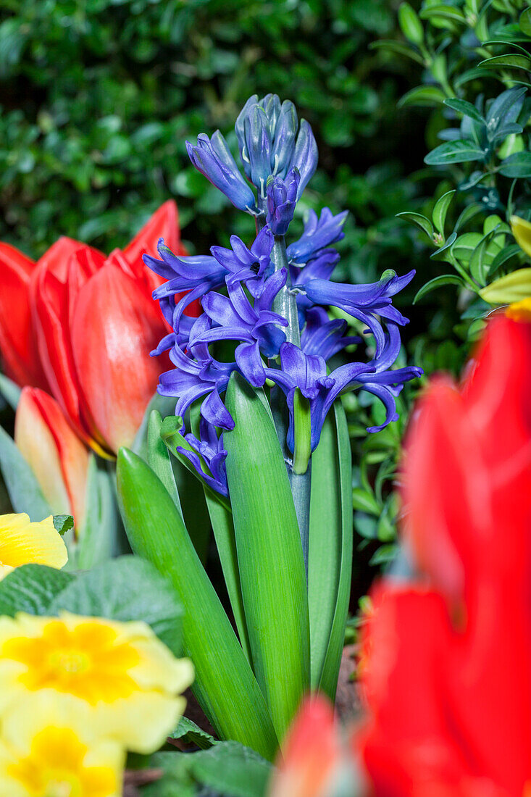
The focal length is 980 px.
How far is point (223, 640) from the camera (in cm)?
31.0
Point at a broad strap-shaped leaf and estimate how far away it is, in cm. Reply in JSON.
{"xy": [268, 552], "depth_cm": 31.4}
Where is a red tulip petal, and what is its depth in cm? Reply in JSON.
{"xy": [116, 352], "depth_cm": 37.1}
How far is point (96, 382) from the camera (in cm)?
37.3
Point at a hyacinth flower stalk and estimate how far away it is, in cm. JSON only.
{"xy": [261, 435], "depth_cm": 31.3}
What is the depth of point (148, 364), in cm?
38.0
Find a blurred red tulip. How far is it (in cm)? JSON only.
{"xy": [53, 453], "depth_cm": 39.7}
